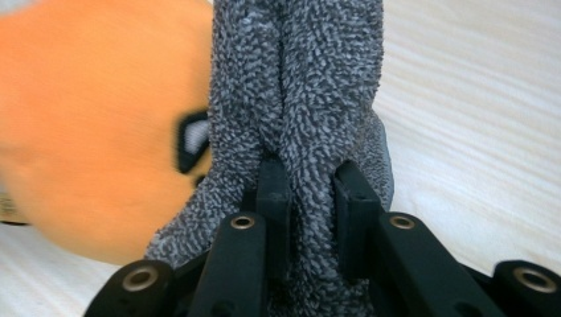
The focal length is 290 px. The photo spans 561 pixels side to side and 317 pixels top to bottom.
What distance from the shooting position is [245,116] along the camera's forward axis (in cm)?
8.9

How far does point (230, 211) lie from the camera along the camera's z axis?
0.09 m

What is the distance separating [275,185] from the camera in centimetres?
7.7

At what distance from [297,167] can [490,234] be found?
148 mm

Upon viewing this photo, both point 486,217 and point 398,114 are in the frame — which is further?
point 398,114

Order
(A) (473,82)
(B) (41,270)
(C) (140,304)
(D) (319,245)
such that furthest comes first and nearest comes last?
(A) (473,82)
(B) (41,270)
(D) (319,245)
(C) (140,304)

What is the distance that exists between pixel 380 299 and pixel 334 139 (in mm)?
43

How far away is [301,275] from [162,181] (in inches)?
2.82

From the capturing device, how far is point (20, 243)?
0.17 metres

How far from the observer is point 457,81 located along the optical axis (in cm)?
21.0

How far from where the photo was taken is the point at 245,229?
0.07 metres

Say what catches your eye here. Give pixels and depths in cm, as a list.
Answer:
- grey fuzzy cloth (298, 85): 8.5 cm

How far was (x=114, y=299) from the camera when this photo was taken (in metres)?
0.05

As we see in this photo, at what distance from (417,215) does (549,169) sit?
3.67 inches

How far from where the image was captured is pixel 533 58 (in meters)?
0.22

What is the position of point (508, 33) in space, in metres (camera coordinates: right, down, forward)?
(0.182, -0.099, 0.227)

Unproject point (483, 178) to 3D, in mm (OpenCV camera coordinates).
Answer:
(128, 13, 179)

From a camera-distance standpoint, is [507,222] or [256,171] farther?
[507,222]
